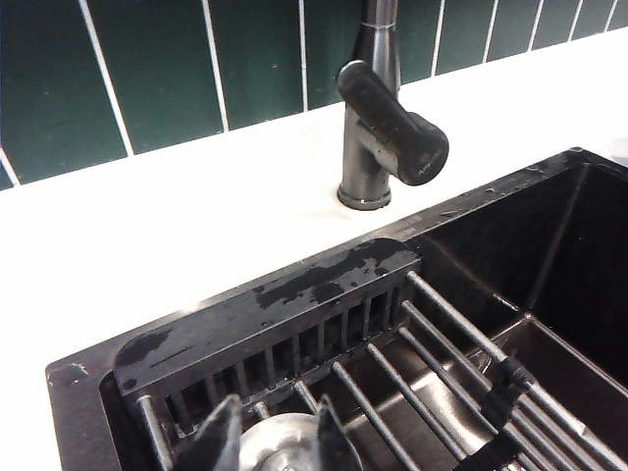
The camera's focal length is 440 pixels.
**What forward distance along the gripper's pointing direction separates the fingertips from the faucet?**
20.8 cm

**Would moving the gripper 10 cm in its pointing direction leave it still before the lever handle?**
Yes

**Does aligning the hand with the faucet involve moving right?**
Yes

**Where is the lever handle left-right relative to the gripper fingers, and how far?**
Right by 7.0 cm

